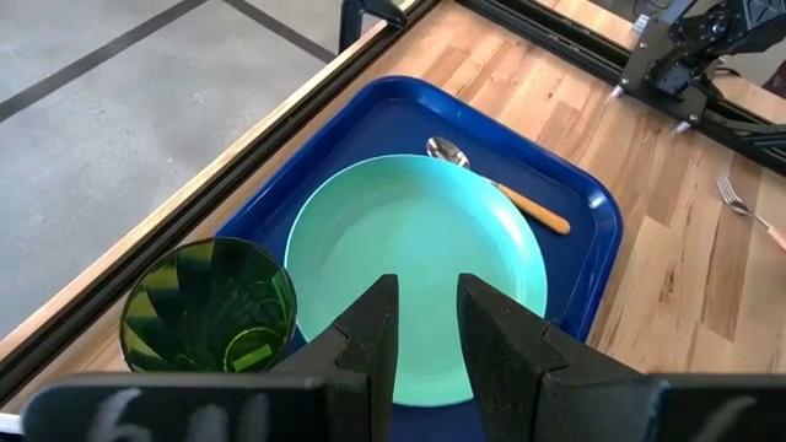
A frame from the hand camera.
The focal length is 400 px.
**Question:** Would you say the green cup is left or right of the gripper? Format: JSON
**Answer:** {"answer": "left"}

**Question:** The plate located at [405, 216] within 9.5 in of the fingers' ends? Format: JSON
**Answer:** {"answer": false}

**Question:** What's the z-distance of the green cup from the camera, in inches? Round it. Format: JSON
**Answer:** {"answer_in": 11}

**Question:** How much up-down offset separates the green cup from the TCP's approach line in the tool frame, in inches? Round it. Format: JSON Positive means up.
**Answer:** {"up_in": -4}

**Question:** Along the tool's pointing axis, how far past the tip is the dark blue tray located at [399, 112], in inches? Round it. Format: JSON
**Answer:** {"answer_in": 17}

